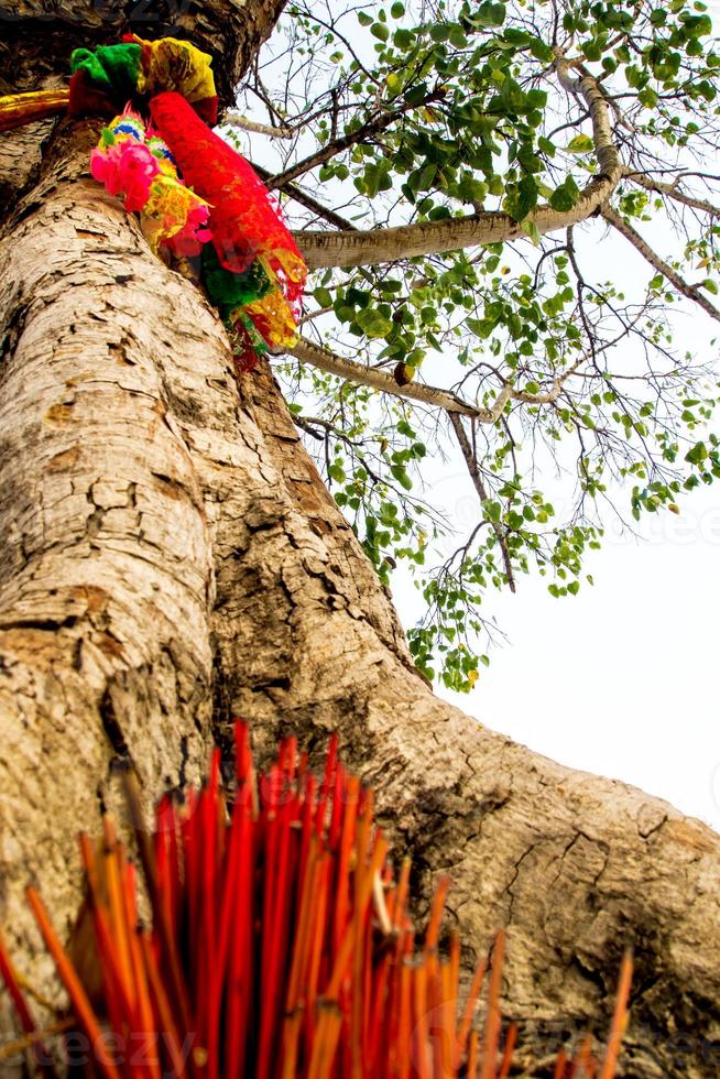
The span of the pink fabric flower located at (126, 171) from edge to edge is 12 centimeters.
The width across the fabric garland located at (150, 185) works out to 13 centimeters.
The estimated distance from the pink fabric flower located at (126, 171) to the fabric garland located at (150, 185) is 6 centimeters.
